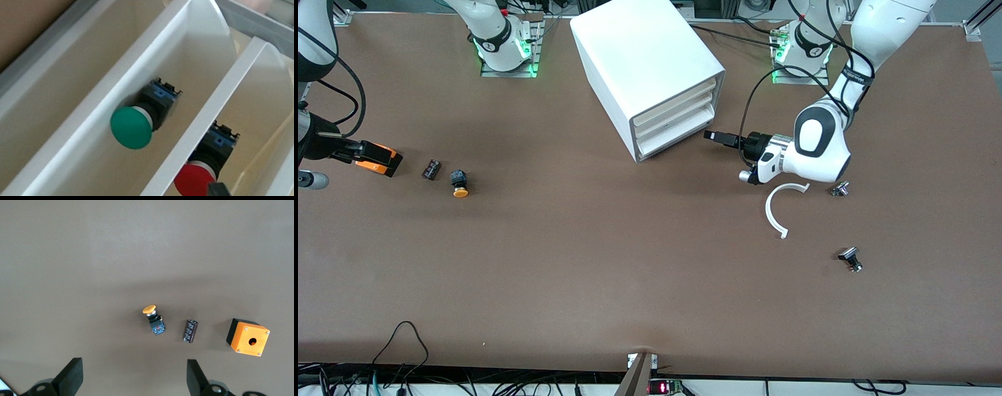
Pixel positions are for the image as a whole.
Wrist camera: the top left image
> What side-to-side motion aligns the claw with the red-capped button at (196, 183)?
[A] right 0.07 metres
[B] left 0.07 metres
A
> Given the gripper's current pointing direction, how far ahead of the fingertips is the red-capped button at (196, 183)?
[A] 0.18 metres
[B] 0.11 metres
B
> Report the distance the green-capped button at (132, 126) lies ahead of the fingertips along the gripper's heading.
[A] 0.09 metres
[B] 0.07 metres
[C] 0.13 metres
C
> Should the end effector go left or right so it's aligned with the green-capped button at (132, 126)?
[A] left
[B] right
B
